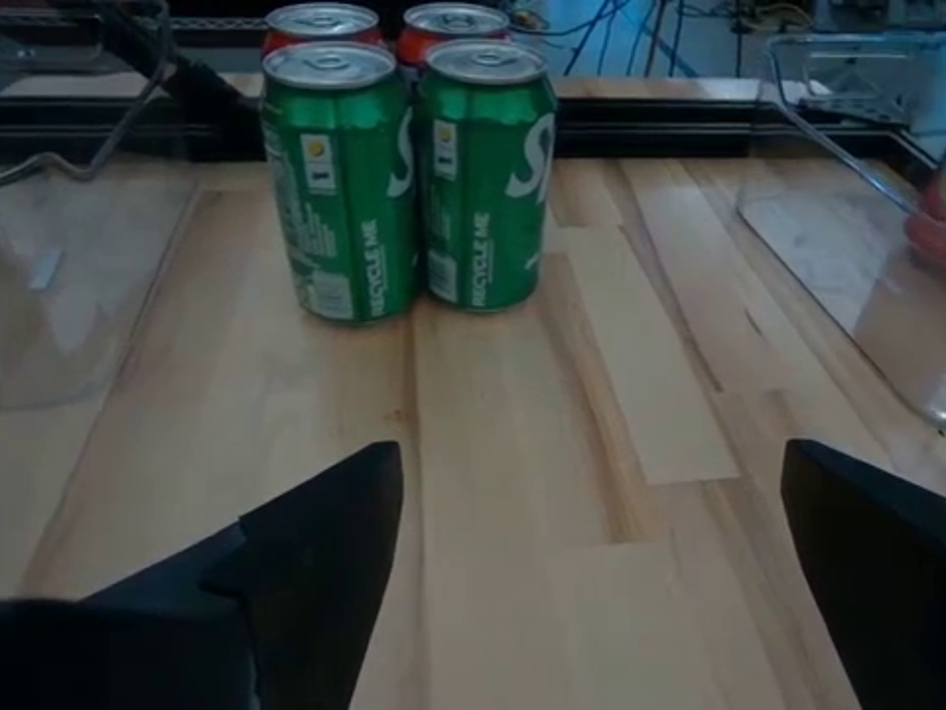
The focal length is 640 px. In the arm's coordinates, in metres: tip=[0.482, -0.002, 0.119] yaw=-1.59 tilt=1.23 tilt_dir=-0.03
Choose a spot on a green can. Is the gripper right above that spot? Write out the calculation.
Green can: pixel (336, 99)
Spot straight below the gripper: below the picture
Gap right in the picture ≈ -0.084 m
Gap up in the picture ≈ 0.189 m
Picture right, in the arm's axes = (cos(yaw), sin(yaw)) = (cos(-1.59), sin(-1.59)) = (-0.019, -1.000)
Picture up, in the arm's axes = (-sin(yaw), cos(yaw)) = (1.000, -0.019)
Move = gap right × picture right + gap up × picture up = -0.084 × (-0.019, -1.000) + 0.189 × (1.000, -0.019) = (0.191, 0.080) m
New position = tip + move = (0.482, -0.002) + (0.191, 0.080) = (0.673, 0.078) m
Distance to move = √(0.191² + 0.080²) = 0.207 m
Lined up (within 0.02 m)? 0.207 ≥ 0.02, so no
